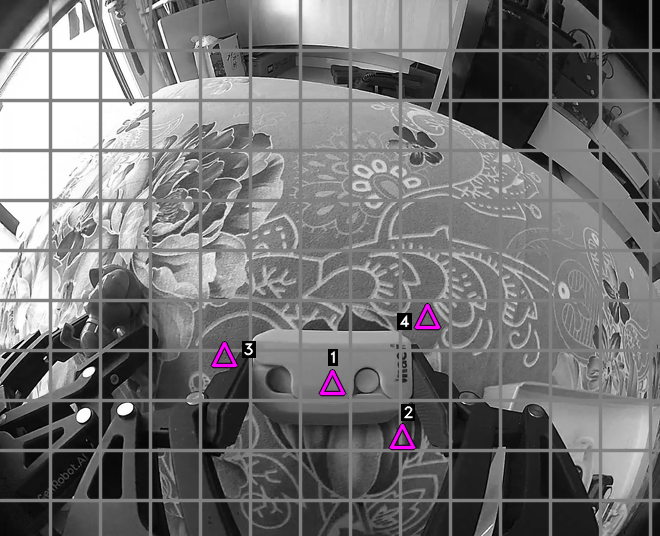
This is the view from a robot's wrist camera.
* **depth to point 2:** 0.104m
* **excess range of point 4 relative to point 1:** 0.029m
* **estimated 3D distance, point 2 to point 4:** 0.063m
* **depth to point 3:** 0.118m
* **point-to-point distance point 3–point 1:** 0.059m
